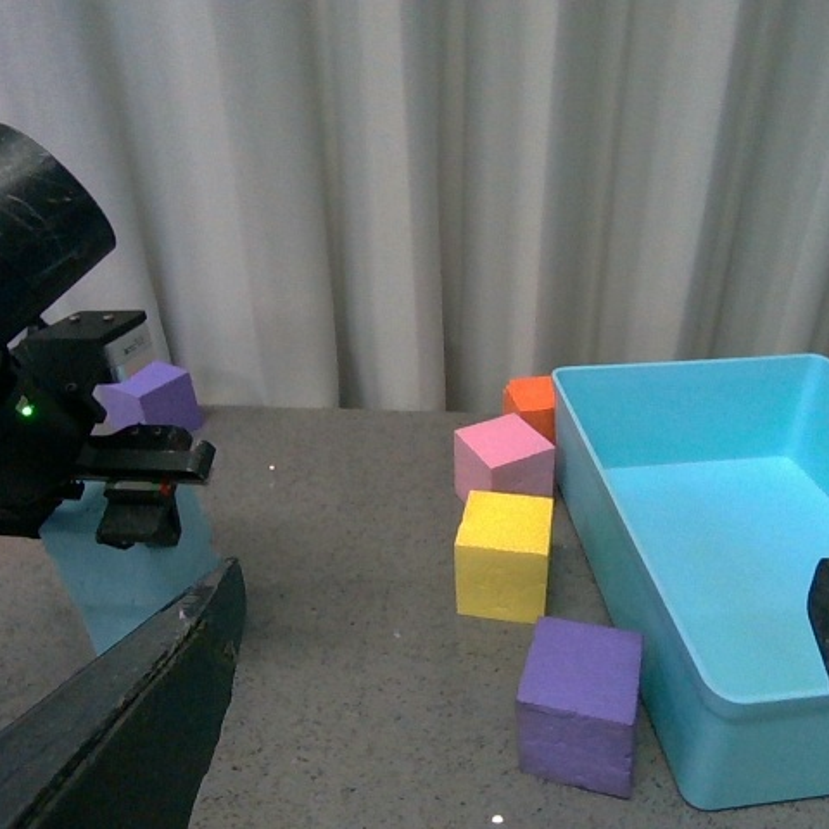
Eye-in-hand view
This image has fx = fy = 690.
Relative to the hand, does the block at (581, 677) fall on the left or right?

right

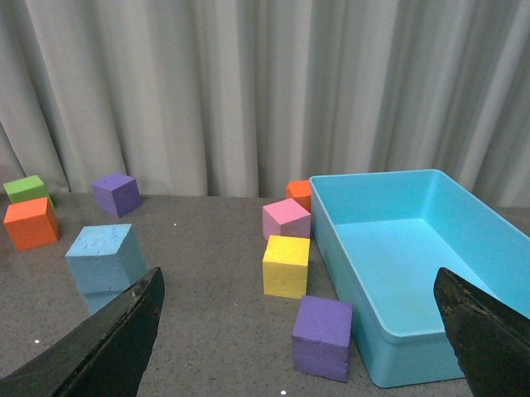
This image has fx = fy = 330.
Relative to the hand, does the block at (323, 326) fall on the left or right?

right

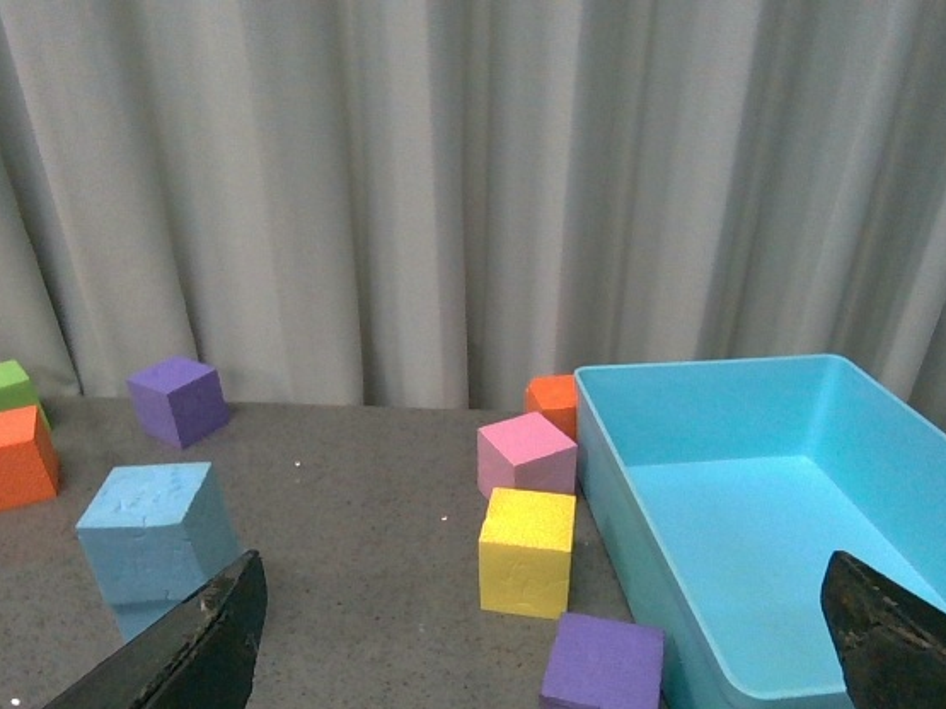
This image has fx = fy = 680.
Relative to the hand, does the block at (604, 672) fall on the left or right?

right

